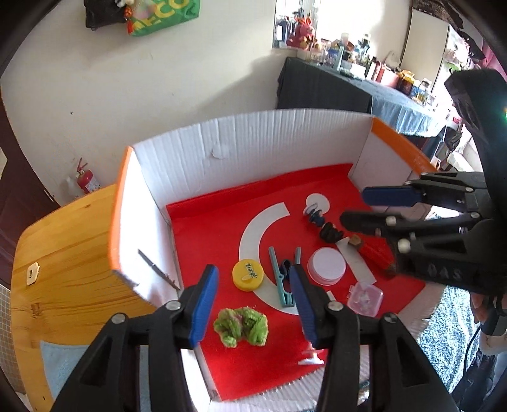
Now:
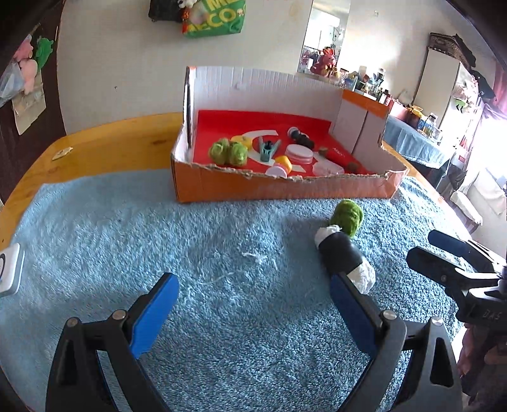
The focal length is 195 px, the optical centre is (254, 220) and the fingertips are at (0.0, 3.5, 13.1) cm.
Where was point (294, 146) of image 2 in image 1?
[321, 258]
